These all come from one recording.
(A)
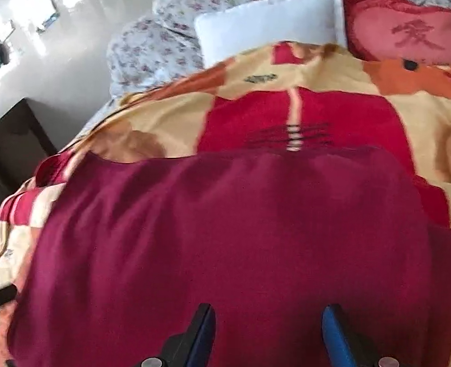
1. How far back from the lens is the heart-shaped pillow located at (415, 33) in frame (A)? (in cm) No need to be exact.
I'd estimate 49 cm.
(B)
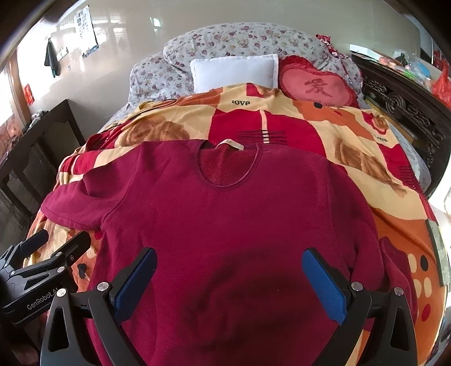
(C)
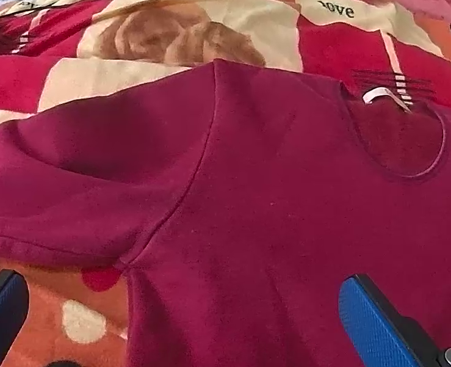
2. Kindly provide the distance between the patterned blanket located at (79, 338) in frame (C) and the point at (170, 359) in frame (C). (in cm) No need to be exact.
Close to 6 cm.
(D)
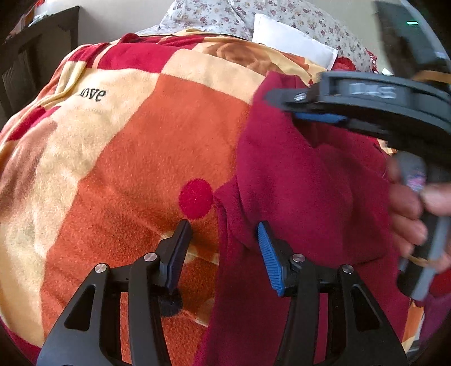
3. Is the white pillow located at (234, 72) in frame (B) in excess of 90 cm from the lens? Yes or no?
No
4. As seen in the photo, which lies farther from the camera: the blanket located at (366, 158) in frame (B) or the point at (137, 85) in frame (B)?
The point at (137, 85) in frame (B) is the farther one.
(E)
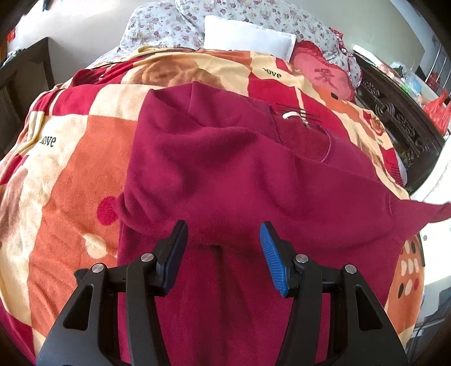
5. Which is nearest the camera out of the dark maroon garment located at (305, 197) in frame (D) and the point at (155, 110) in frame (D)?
The dark maroon garment located at (305, 197) in frame (D) is closer.
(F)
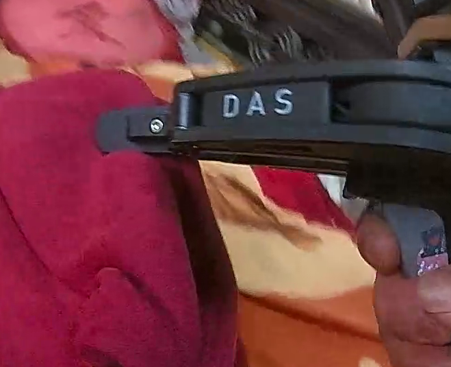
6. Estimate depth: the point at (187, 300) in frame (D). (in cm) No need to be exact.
Maybe 9 cm.
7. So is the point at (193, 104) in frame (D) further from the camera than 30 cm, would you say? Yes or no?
No
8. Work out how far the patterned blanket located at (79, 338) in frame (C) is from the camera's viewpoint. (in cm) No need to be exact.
The depth is 20 cm.
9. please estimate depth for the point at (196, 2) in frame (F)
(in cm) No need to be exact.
Close to 108 cm.
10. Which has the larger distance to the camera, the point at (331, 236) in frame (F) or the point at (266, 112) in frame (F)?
The point at (331, 236) in frame (F) lies farther out.
